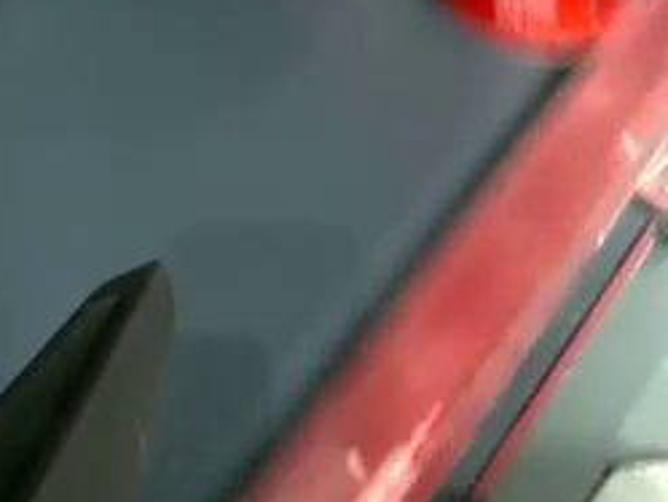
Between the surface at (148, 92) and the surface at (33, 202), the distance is 1.8 inches.
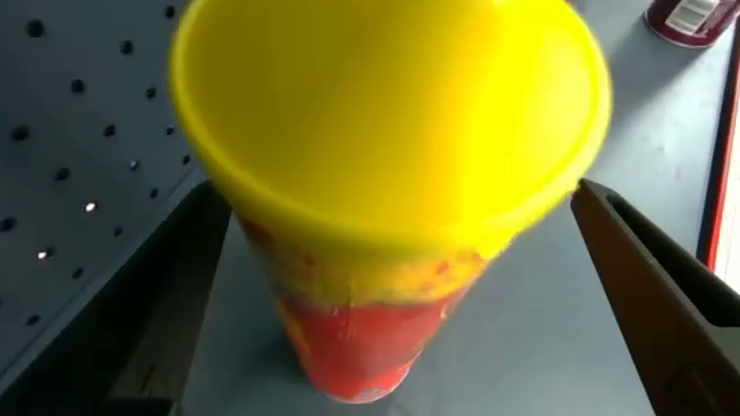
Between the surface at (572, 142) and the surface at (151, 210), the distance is 9.0 inches.
